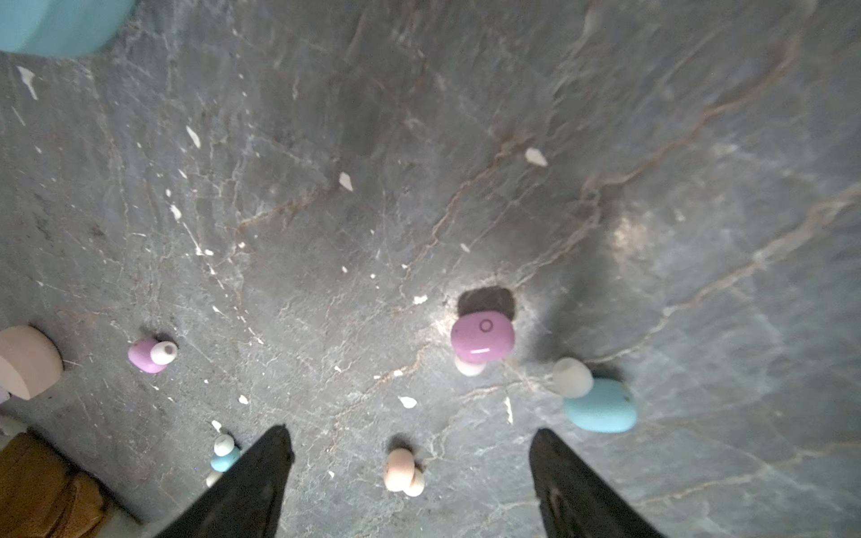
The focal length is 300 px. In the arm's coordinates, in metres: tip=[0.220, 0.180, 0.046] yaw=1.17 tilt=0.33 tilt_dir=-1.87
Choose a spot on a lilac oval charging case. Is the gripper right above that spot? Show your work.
Lilac oval charging case: pixel (482, 331)
Where the gripper would land: (437, 357)
Gap right in the picture ≈ 0.017 m
Gap up in the picture ≈ 0.026 m
Picture right, in the arm's axes = (cos(yaw), sin(yaw)) = (cos(1.17), sin(1.17)) = (0.390, 0.921)
Picture up, in the arm's axes = (-sin(yaw), cos(yaw)) = (-0.921, 0.390)
Move = gap right × picture right + gap up × picture up = 0.017 × (0.390, 0.921) + 0.026 × (-0.921, 0.390) = (-0.017, 0.026) m
New position = tip + move = (0.220, 0.180) + (-0.017, 0.026) = (0.203, 0.206) m
Distance to move = √((-0.017)² + 0.026²) = 0.031 m
Lined up (within 0.02 m)? 0.031 ≥ 0.02, so no
